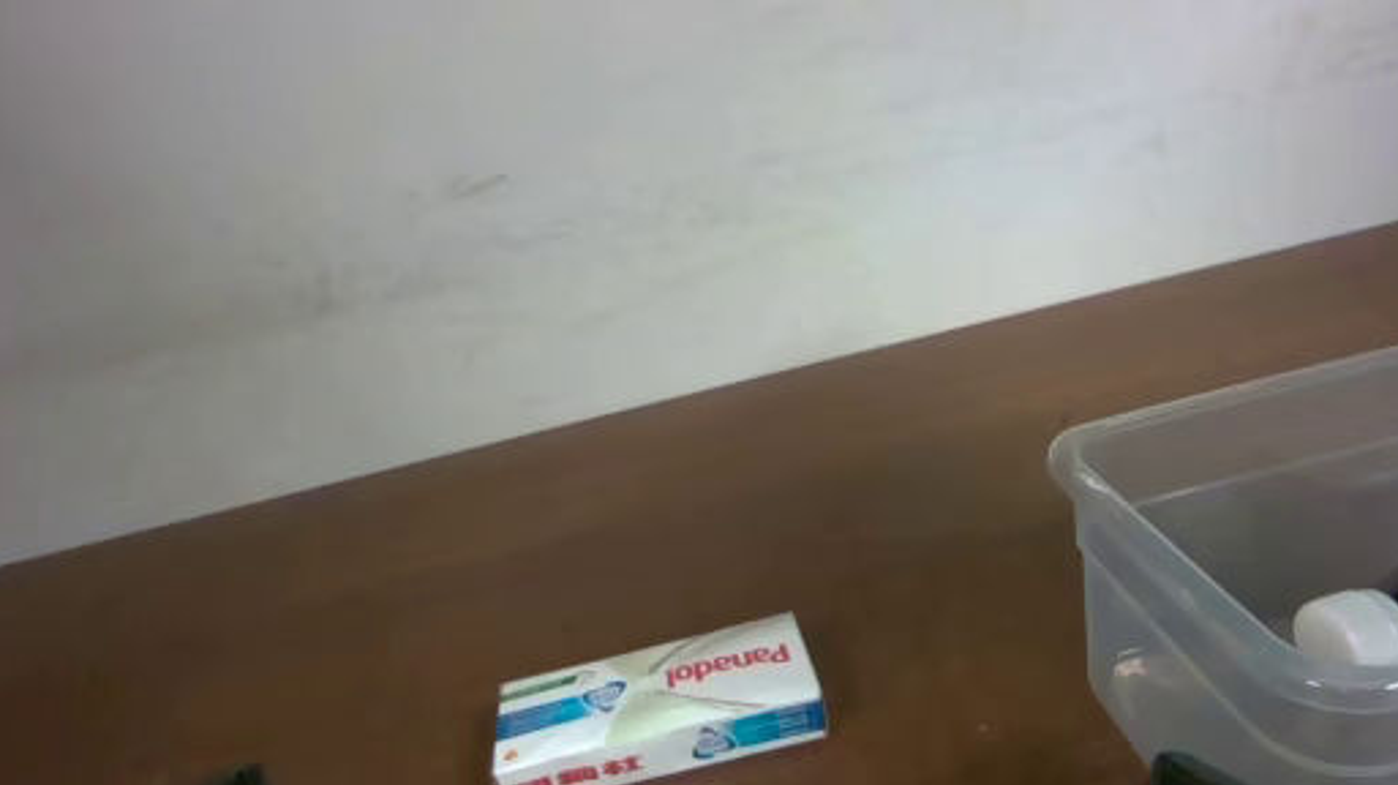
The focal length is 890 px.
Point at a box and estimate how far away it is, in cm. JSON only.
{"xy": [693, 704], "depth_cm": 32.6}
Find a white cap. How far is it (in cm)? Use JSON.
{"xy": [1353, 625], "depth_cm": 28.2}
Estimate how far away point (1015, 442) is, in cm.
48.8
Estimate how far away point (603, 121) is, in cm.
55.3
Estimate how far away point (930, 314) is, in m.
0.64
